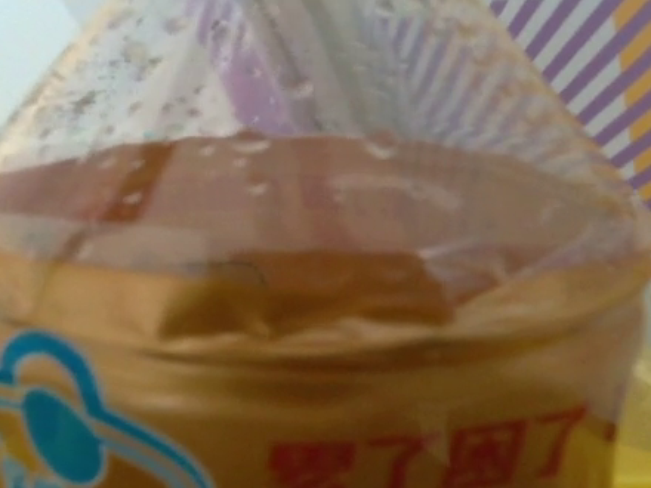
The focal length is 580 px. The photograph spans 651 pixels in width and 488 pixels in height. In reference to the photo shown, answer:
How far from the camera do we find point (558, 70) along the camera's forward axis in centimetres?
19.0

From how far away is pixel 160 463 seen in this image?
0.121 feet

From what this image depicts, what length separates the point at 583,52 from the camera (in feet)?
0.588

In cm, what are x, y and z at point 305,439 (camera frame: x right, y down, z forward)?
(-0.1, 1.2, 3.7)

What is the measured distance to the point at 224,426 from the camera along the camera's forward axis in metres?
0.037

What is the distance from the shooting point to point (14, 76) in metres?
0.193

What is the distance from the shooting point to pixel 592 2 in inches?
6.58

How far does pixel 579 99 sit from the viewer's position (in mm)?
192

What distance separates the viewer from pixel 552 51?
18.7 cm

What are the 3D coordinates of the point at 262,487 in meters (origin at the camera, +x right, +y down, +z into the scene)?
(-0.004, 0.015, 0.036)

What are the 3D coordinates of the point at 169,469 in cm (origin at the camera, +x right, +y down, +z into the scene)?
(-1.0, 1.5, 3.7)

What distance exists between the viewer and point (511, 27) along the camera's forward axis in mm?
192
